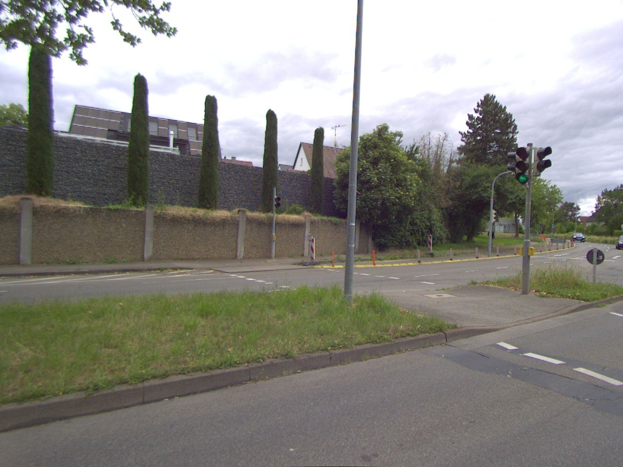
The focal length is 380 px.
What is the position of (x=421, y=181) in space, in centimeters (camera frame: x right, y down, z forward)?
(765, -350, 2630)

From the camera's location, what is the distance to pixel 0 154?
16.5 metres

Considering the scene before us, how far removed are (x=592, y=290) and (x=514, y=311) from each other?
3285 millimetres

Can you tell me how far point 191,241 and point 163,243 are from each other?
3.79 feet

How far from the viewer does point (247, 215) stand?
1897cm

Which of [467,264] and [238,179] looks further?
[238,179]

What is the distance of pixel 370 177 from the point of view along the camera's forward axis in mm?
22539

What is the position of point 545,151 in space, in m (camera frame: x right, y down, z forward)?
(5.40, -1.83, 8.52)

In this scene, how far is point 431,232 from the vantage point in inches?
1184

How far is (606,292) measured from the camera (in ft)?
29.8

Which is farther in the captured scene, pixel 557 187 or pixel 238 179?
pixel 557 187

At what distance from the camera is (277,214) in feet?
65.8

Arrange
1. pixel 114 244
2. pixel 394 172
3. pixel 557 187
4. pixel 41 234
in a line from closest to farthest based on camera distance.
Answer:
pixel 41 234 < pixel 114 244 < pixel 394 172 < pixel 557 187

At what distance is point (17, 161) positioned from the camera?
1677cm

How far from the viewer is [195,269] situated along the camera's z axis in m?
15.0

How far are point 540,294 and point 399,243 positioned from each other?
18.7 m

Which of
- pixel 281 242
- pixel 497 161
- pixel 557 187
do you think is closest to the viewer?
pixel 281 242

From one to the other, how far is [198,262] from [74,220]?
473 cm

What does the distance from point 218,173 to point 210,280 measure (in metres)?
11.5

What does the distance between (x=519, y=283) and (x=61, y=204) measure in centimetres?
1567

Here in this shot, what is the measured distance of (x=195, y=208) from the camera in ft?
58.2

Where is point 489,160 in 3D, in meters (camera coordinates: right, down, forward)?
(17.36, -6.87, 36.37)

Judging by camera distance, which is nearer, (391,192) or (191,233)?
(191,233)
